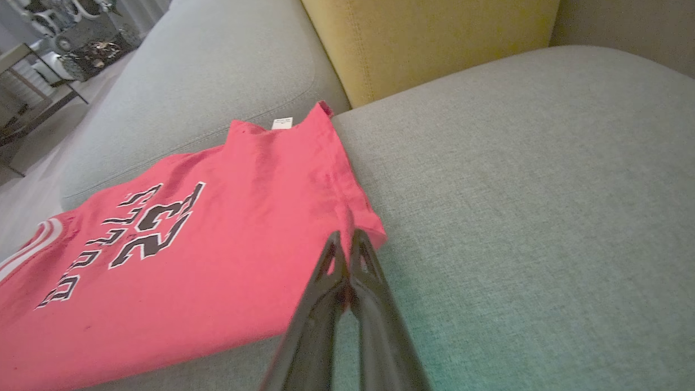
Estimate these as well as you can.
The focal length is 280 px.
Input: Of the jersey located at (182, 256) and the yellow cushion located at (423, 36), which has the smaller depth?
Output: The jersey
Input: Estimate the extra distance from the camera to the point at (243, 88) compared with the point at (348, 136). Use centimetres. Roughly is fine.
Output: About 19cm
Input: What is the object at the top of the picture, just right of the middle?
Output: It is a yellow cushion.
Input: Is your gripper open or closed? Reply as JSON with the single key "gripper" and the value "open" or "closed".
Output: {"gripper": "closed"}
Input: What's the depth to the point at (292, 83), in centimetres? Roughly is fine.
Output: About 47cm
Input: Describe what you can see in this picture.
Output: A red shirt with dark lettering and white stripes lies on a grey sofa near a yellow cushion, with the gripper reaching over it and some furniture in the background at the upper left.
